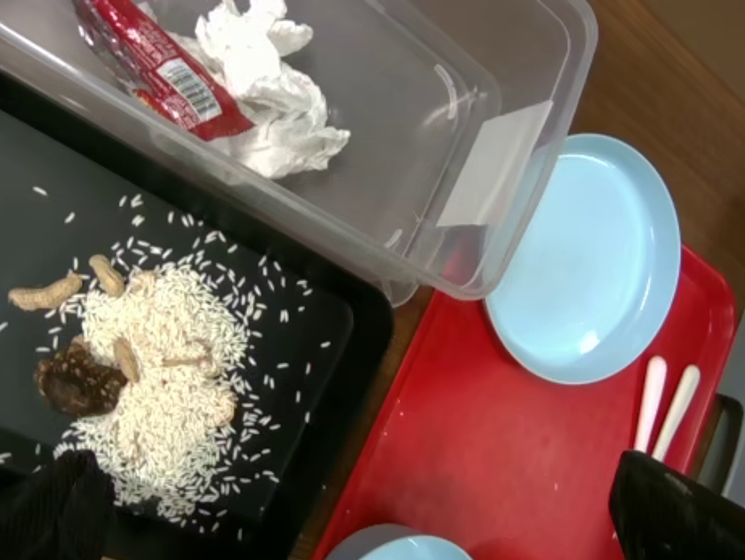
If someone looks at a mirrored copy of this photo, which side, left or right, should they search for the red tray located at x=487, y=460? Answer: Left
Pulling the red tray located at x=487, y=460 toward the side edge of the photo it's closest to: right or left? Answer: Right
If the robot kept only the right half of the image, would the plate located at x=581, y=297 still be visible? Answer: Yes
